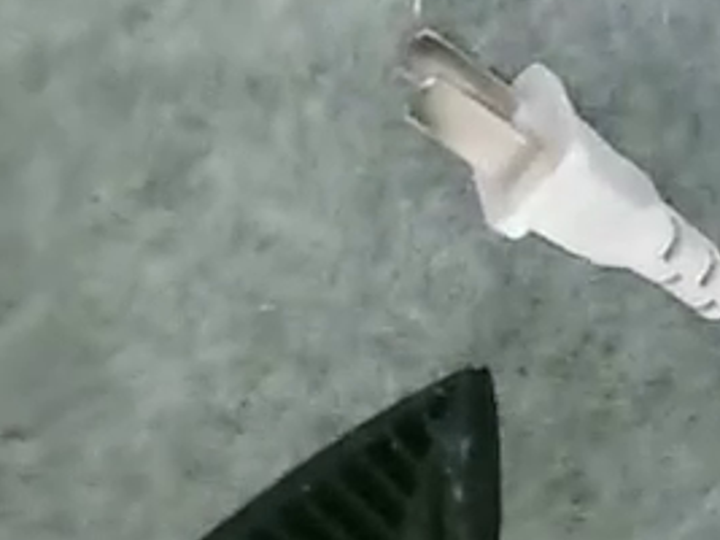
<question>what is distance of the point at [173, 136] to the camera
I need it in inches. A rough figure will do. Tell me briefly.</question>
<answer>The camera sees the point at [173, 136] at a depth of 6 in.</answer>
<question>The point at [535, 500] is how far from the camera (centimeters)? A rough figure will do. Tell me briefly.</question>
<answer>The z-distance from the camera to the point at [535, 500] is 19 cm.</answer>
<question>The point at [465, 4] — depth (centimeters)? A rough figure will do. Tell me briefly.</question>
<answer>The point at [465, 4] appears at a camera distance of 15 cm.</answer>
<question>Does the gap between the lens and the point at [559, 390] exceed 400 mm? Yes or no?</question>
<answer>no</answer>
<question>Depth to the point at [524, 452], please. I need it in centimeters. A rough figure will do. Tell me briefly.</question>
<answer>Measured from the camera, the point at [524, 452] is 19 cm away.</answer>
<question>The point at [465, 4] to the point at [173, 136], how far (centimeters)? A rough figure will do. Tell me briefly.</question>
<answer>The straight-line distance between the point at [465, 4] and the point at [173, 136] is 4 cm.</answer>
